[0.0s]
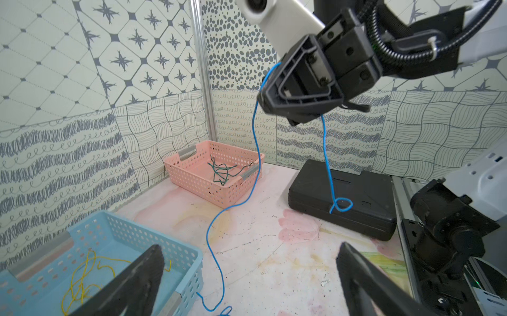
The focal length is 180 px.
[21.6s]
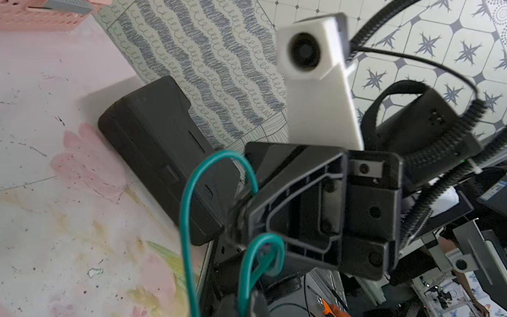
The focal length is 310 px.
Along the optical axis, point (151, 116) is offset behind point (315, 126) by 22cm.
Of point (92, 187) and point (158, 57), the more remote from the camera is point (158, 57).
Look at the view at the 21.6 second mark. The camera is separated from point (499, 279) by 64cm.
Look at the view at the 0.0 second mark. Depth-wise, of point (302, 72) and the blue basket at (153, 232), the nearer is point (302, 72).
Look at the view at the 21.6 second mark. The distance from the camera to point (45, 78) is 38cm.
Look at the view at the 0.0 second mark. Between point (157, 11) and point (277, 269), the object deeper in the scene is point (157, 11).
